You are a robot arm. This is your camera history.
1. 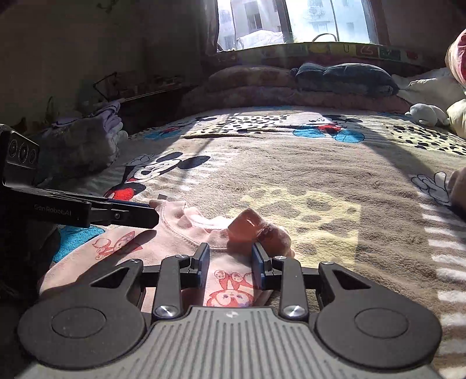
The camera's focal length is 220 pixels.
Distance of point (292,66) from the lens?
about 1.27m

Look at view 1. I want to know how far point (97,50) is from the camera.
about 1.37m

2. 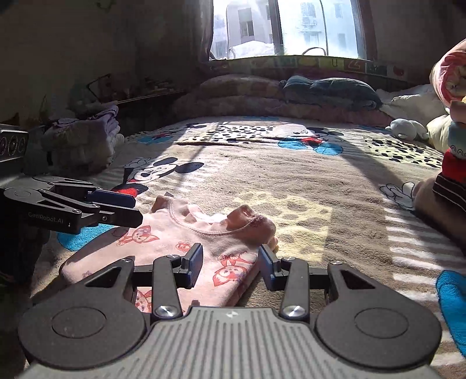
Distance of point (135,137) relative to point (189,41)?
about 1.12m

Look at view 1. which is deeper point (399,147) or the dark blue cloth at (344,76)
the dark blue cloth at (344,76)

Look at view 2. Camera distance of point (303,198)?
about 0.30m

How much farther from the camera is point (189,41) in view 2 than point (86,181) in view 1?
0.97m

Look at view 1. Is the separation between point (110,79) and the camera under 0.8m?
no

